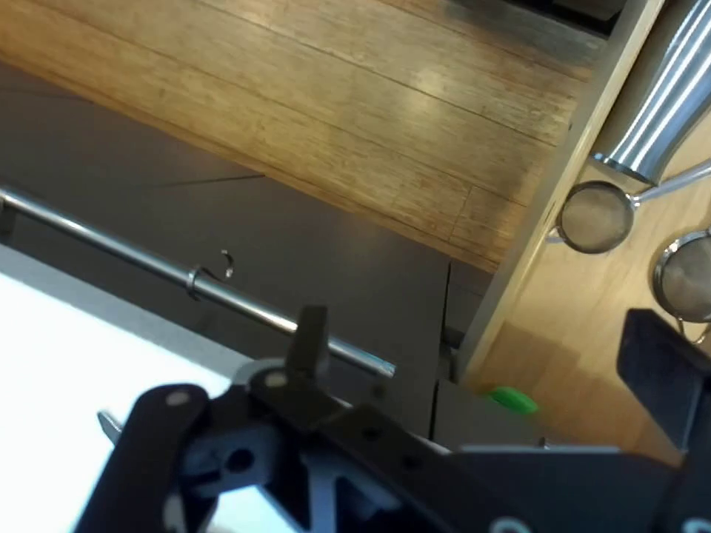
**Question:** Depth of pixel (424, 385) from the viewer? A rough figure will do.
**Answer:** 469 millimeters

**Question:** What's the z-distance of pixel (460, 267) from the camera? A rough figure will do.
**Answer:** 1040 millimeters

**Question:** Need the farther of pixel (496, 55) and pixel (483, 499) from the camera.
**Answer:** Pixel (496, 55)

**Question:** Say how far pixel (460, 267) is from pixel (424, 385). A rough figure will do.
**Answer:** 597 millimeters

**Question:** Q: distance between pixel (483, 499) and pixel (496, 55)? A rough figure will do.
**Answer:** 1173 millimeters

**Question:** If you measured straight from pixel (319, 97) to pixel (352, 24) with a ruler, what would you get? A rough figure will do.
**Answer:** 165 millimeters

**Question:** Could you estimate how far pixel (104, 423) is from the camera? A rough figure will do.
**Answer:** 344 millimeters

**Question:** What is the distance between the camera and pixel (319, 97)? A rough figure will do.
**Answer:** 1204 millimeters

